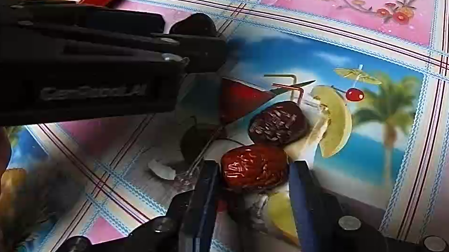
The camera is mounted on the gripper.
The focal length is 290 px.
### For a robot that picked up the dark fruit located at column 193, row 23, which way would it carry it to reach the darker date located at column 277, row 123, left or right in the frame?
Right

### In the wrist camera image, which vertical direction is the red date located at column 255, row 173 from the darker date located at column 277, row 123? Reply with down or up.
Down

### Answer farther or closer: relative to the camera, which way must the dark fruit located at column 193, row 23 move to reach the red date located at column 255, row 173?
Closer

